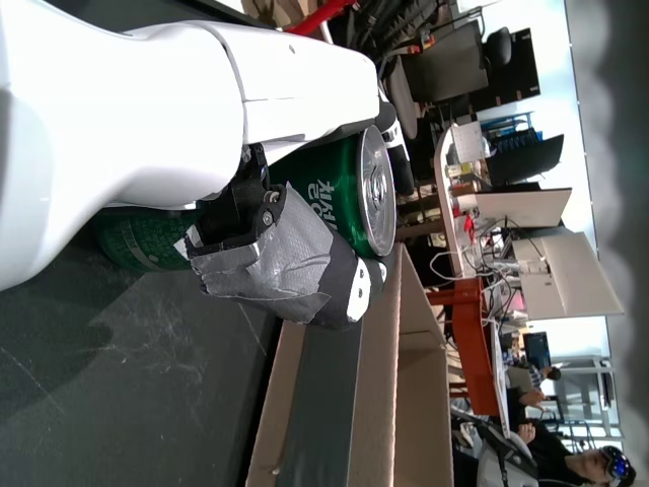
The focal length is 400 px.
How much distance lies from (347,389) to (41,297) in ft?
0.559

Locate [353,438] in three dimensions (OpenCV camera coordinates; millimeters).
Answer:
(11, 112, 231)

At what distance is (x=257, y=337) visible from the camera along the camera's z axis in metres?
0.285

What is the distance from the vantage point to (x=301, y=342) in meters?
0.285

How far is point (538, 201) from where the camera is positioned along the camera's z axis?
1.534 m

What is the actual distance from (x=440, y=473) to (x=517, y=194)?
4.367 ft

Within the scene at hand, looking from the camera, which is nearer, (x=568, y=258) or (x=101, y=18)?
(x=101, y=18)

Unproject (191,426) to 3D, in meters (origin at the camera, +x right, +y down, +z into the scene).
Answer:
(-0.078, 0.100, 0.218)

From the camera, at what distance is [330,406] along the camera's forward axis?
0.813 ft

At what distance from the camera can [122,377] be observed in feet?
0.607

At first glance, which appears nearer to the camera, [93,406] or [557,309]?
[93,406]

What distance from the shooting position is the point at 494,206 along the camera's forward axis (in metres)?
1.599

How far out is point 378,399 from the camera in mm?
241

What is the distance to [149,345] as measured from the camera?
0.659 ft

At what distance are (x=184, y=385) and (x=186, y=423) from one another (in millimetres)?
20

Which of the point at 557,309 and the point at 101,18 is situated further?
the point at 557,309

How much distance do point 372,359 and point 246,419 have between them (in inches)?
3.58
